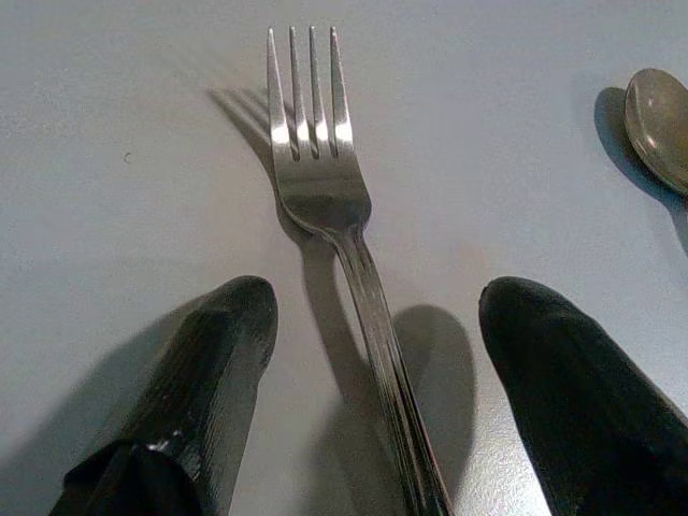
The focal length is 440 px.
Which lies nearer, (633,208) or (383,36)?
(633,208)

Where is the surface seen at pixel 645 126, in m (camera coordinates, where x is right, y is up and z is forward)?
(0.110, 0.048, 0.159)

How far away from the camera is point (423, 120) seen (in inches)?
5.85

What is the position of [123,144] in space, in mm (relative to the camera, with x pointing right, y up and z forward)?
(-63, 32, 122)

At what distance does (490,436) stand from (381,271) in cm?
4.7

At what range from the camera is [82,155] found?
0.12m

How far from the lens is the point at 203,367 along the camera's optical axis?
0.222 feet

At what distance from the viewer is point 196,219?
114 millimetres

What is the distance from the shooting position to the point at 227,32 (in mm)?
153

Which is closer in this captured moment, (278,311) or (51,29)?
(278,311)

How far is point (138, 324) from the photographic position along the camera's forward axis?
9.7 centimetres

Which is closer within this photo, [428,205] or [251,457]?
[251,457]

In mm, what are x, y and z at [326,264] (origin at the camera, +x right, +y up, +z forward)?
(-6, -2, 113)

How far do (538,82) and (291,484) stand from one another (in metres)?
0.17

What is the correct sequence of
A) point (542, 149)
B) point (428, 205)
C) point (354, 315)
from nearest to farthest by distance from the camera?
1. point (354, 315)
2. point (428, 205)
3. point (542, 149)

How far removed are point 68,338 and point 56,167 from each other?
4.9cm

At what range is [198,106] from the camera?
134mm

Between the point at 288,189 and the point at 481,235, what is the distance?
0.06m

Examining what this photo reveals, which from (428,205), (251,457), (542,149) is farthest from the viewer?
(542,149)

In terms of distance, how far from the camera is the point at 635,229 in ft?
0.47

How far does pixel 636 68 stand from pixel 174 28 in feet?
0.64

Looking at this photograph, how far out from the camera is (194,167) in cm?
12.2
